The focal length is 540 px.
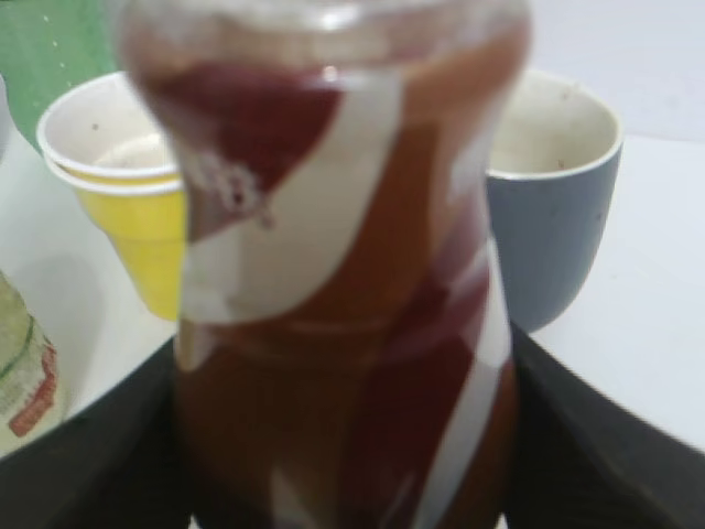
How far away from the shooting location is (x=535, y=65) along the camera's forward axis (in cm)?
31.2

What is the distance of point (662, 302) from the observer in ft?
0.753

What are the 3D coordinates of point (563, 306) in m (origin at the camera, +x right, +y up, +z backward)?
(0.079, -0.024, -0.206)

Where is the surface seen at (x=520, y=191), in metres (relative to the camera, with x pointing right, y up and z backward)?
(0.049, 0.016, -0.161)

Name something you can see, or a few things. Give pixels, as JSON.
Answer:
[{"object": "curvy brown coffee", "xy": [343, 310]}]

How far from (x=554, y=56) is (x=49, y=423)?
0.298 meters

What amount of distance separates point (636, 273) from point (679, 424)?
0.238 ft

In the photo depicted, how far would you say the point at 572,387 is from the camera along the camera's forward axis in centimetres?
8.7

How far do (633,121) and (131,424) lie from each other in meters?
0.326

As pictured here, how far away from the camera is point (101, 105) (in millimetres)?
201

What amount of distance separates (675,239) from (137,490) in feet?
0.850

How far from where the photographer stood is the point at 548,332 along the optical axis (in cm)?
21.8

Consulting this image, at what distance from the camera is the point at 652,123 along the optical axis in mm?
317

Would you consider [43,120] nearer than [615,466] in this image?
No

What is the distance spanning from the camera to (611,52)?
0.978 feet

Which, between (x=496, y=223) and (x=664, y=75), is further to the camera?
(x=664, y=75)

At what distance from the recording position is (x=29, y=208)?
0.902 ft

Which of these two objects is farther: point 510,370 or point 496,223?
point 496,223
